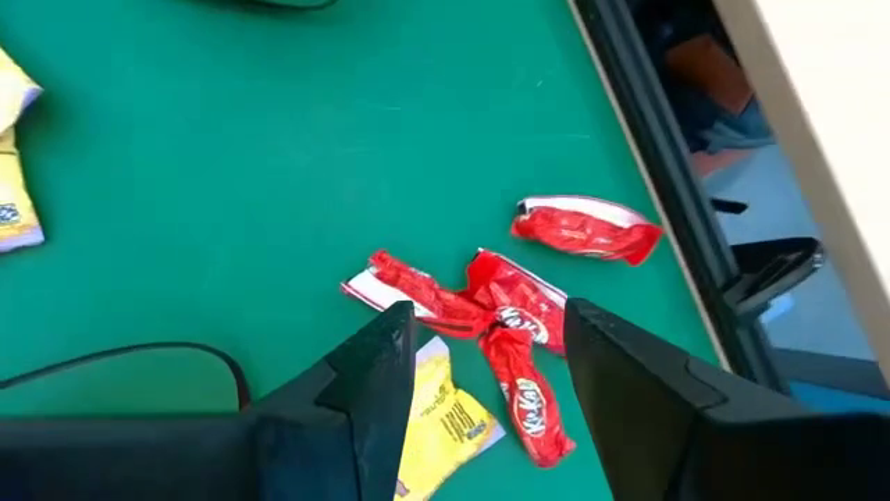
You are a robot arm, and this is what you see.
is the yellow packet at 455,430 down or up from the red candy packet at 588,227 in the photo? one word answer down
Tell me if the red candy packet at 588,227 is on the left or right side of the fingertips as seen in the image. right
Does 7.8 cm of forward motion overshoot the red candy packet at 588,227, in terms of where the gripper's fingertips end up? True or false? false
